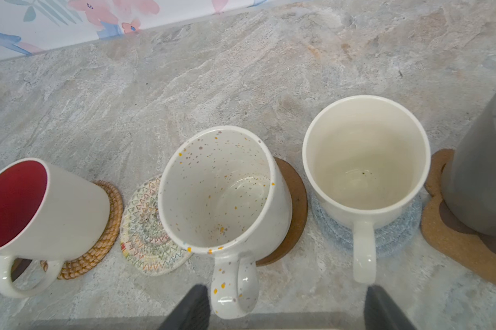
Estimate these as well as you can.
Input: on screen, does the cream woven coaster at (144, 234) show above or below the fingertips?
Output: Above
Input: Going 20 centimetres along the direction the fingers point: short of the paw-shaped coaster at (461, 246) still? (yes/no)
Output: No
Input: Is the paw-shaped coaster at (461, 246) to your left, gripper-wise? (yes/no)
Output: No
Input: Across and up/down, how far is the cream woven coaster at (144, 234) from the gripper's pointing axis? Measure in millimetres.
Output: left: 151; down: 130
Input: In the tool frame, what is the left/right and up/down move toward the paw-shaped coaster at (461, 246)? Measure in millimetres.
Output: right: 154; down: 91
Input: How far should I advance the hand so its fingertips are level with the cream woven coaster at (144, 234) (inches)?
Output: 6.6
